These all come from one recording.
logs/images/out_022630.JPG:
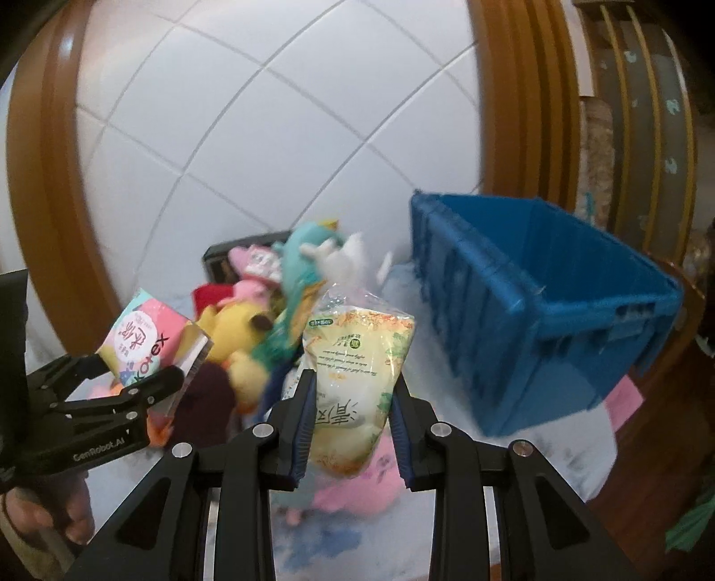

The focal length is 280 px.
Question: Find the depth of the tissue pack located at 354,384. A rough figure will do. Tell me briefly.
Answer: 10 centimetres from the camera.

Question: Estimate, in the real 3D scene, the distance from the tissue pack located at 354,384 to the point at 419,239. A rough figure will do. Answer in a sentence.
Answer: They're about 57 centimetres apart.

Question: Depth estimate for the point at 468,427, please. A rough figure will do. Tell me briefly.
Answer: Close to 42 centimetres.

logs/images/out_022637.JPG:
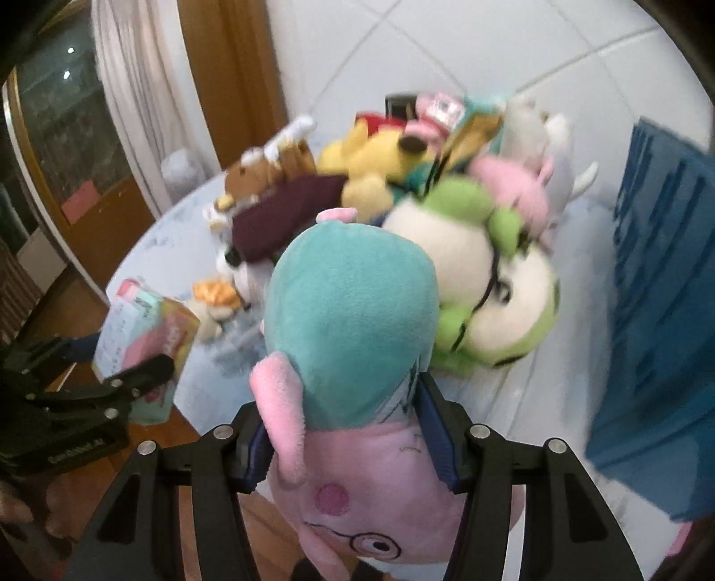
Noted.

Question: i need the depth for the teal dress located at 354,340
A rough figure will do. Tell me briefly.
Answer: Somewhere near 9 centimetres.

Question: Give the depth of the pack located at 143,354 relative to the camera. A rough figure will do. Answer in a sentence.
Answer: I'd say 13 centimetres.

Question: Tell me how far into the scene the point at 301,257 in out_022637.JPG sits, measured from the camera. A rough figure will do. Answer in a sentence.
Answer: I'd say 10 centimetres.

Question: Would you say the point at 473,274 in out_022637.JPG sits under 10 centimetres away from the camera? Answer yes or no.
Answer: No

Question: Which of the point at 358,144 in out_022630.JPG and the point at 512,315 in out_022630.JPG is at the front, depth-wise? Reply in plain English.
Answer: The point at 512,315 in out_022630.JPG, by the look of it.

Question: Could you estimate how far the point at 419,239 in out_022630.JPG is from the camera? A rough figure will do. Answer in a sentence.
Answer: Its depth is about 62 centimetres.

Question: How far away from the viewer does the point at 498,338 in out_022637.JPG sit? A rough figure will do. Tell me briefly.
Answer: About 22 centimetres.

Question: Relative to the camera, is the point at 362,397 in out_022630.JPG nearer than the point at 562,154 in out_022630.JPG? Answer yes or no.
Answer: Yes

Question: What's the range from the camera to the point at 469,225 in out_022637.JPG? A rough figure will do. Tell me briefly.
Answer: About 20 centimetres.

